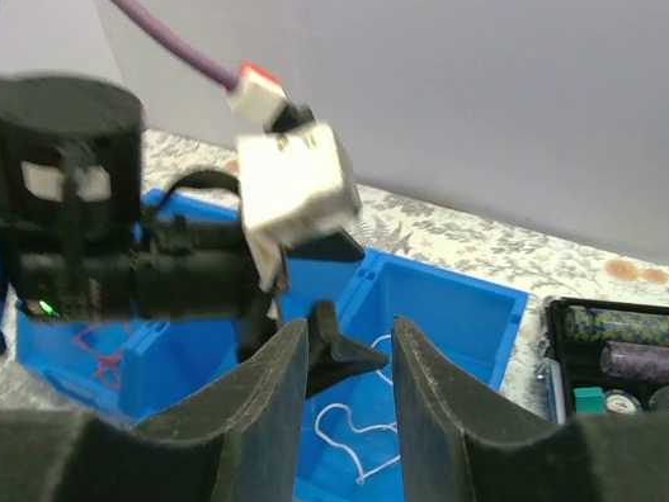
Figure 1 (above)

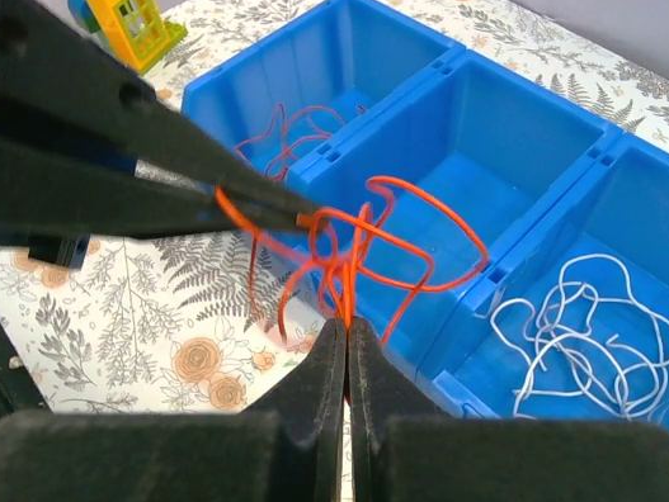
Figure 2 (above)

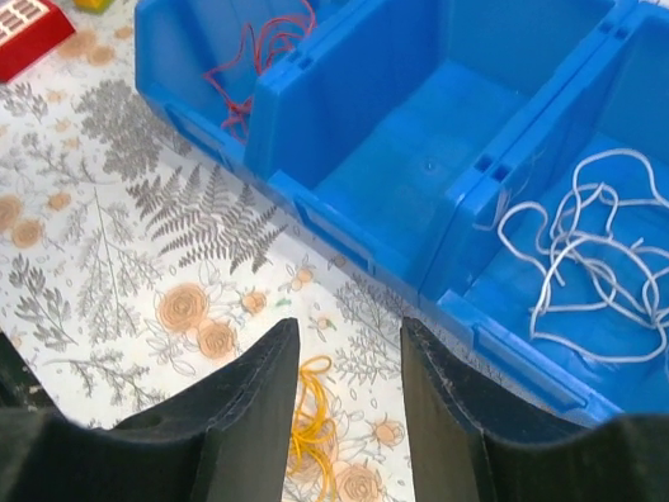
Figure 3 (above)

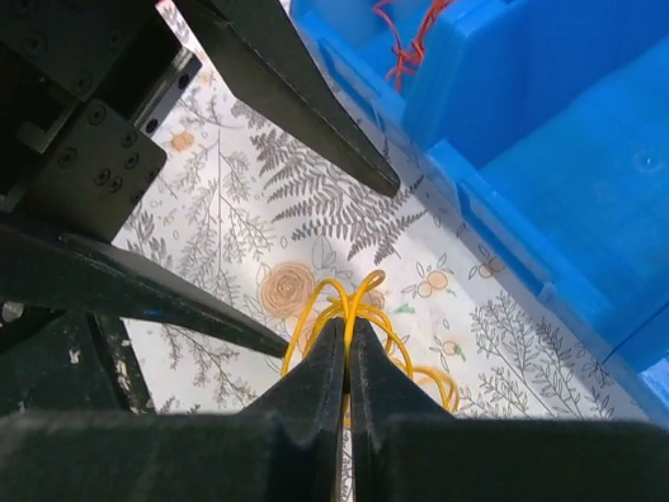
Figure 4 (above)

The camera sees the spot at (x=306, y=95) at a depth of 146 mm.
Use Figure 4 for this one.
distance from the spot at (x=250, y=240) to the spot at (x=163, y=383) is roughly 113 mm
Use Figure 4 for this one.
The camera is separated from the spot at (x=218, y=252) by 361 mm.
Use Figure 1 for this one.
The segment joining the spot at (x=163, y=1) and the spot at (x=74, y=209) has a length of 669 mm.
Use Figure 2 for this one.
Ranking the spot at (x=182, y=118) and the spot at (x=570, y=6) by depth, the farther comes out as the spot at (x=570, y=6).
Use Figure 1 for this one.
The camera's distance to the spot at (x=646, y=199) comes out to 597 mm.
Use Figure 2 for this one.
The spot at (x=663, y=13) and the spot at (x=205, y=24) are 556 mm apart.
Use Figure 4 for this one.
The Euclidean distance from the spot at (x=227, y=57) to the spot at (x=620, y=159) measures 255 mm.
